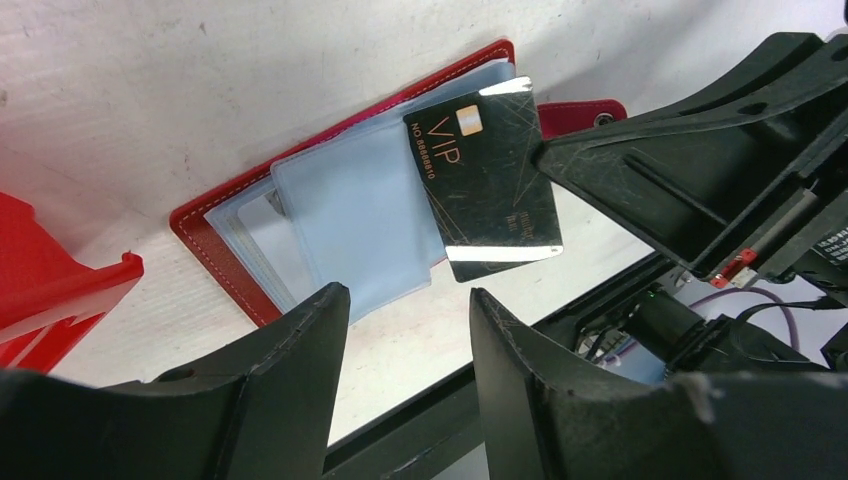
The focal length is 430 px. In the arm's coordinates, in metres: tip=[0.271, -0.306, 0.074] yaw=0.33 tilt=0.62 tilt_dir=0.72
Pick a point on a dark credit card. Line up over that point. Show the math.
Dark credit card: at (475, 135)
Where the gripper would land: (341, 220)
Gap right in the picture: about 0.060 m
Gap up in the picture: about 0.029 m
Picture right, in the arm's axes = (cos(yaw), sin(yaw)) = (cos(0.33), sin(0.33)) = (0.946, 0.324)
Picture up, in the arm's axes = (-sin(yaw), cos(yaw)) = (-0.324, 0.946)
Move = gap right * picture right + gap up * picture up = 0.060 * (0.946, 0.324) + 0.029 * (-0.324, 0.946) = (0.047, 0.047) m
New position = tip + move = (0.271, -0.306) + (0.047, 0.047) = (0.318, -0.259) m
Distance to move = sqrt(0.047^2 + 0.047^2) = 0.066 m
Lined up before moving (within 0.02 m)? 0.066 >= 0.02, so no
